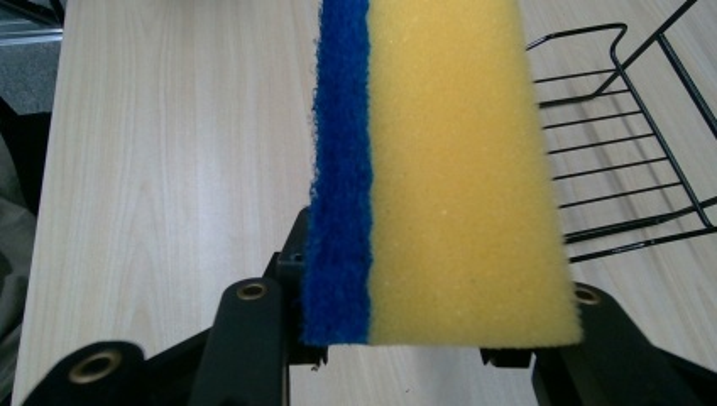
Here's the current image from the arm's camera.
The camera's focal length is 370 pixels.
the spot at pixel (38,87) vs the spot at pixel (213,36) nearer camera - The spot at pixel (213,36).
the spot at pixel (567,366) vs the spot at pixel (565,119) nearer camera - The spot at pixel (567,366).
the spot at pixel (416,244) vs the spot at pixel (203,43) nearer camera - The spot at pixel (416,244).
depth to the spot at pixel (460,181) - 6.5cm.
